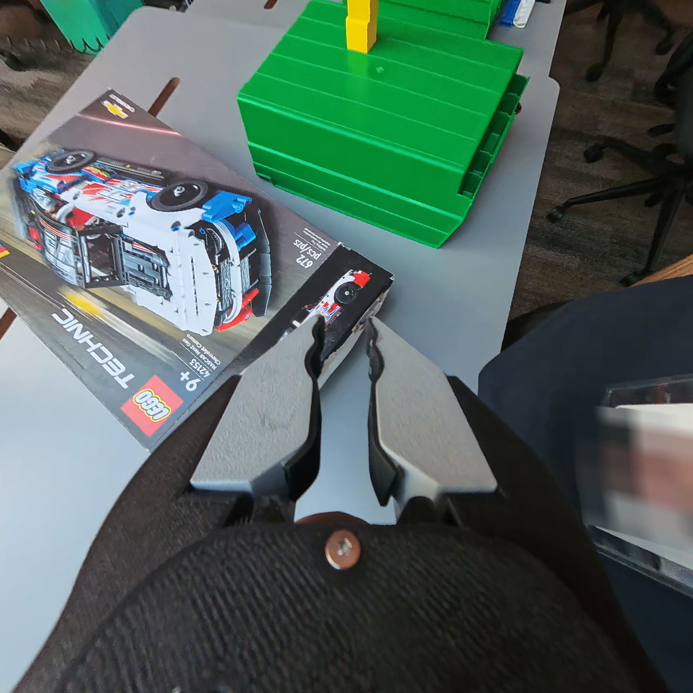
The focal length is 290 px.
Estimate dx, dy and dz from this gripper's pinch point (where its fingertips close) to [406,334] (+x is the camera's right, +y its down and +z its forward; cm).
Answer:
(7.0, 0.0, 19.0)

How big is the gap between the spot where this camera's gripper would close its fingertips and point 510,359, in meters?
0.212

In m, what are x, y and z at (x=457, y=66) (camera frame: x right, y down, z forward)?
(0.120, -0.302, 0.314)

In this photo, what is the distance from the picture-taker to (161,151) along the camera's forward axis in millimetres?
344

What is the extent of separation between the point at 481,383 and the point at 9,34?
3140mm

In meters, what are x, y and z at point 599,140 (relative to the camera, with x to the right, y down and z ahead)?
(1.190, -0.971, 1.369)

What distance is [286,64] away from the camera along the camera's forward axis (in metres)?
0.329

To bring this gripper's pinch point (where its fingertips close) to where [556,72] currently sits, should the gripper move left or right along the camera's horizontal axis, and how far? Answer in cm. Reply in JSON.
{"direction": "right", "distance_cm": 107.8}

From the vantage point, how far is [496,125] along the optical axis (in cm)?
34.0

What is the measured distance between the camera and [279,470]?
0.067 m

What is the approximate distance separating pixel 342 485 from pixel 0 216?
482mm

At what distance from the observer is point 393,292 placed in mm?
357

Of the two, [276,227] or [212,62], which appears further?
[212,62]

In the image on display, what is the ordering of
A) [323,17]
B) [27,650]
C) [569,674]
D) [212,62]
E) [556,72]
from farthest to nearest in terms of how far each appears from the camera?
[556,72], [212,62], [323,17], [27,650], [569,674]

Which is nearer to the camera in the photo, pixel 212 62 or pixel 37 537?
pixel 37 537

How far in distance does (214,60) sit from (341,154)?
387mm

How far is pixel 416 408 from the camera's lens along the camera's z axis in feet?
0.270

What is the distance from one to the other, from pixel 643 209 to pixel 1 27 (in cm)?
359.1

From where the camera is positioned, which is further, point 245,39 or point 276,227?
point 245,39

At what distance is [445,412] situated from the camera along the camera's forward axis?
3.21 inches

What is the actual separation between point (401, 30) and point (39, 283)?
485 millimetres

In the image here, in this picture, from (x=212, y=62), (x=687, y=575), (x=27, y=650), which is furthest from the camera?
(x=212, y=62)

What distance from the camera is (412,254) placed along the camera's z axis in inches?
14.58

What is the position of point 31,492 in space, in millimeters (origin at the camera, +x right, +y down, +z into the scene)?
(-337, 156, 311)

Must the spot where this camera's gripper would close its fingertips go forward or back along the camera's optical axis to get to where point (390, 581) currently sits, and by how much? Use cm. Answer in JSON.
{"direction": "back", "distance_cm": 10.6}

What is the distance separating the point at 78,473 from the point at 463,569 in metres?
0.420

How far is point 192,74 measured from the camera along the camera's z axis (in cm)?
48.4
